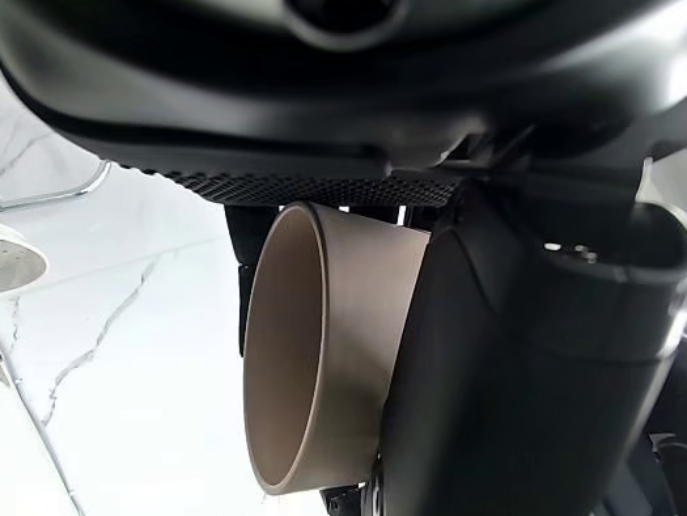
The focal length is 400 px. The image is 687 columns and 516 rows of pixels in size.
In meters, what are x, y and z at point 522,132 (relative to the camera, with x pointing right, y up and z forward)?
(0.026, 0.018, 0.058)

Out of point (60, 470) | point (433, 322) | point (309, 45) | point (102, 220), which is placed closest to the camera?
point (309, 45)

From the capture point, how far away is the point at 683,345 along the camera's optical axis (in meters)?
0.086

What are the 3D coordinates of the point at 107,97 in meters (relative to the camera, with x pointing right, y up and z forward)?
(-0.030, 0.020, 0.052)

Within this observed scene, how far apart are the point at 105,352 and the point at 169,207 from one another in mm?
337

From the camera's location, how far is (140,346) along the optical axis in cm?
76.9

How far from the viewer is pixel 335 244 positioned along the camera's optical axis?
0.101 metres

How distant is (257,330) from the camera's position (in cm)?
15.1

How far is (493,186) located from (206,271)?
889mm

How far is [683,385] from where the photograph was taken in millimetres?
85

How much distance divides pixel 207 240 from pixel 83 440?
17.71 inches

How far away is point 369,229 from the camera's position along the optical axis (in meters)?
0.109

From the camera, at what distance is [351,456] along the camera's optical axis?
0.321 feet

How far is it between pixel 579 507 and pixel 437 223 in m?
0.053

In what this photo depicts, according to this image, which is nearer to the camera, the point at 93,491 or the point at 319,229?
the point at 319,229

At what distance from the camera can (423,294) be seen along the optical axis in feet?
0.246

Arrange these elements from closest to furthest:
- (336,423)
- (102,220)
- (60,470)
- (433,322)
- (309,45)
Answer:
1. (309,45)
2. (433,322)
3. (336,423)
4. (60,470)
5. (102,220)

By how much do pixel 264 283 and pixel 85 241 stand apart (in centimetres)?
80.9

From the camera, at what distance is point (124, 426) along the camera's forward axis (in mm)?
708

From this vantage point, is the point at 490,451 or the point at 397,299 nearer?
the point at 490,451

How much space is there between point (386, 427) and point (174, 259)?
2.837 ft

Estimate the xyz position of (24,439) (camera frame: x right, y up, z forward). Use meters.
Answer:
(-0.427, -0.243, 0.522)

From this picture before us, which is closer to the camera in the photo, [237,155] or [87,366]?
[237,155]
